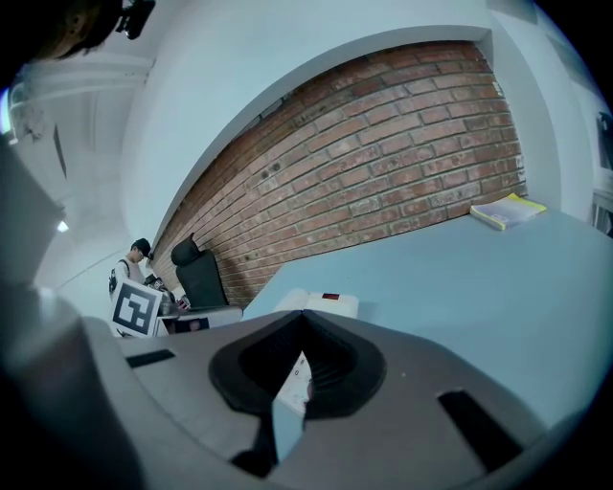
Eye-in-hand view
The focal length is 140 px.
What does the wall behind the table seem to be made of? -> Reddish-brown bricks
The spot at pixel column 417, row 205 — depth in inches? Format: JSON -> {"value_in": 17.7}
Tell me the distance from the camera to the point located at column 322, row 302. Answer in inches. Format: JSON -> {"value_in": 10.8}
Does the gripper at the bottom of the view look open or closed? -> The dark jaws look closed at their tips, with a gap showing between them lower down.
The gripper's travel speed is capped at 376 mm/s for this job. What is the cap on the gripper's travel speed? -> The travel speed is capped at 376 mm/s.
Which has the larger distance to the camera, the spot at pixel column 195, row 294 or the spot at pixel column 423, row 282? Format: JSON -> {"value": "spot at pixel column 195, row 294"}
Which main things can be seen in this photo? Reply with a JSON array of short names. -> ["gripper", "table", "wall", "chair", "person", "black-and-white square marker", "yellow-edged pad or booklet", "white object with a dark and red patch"]
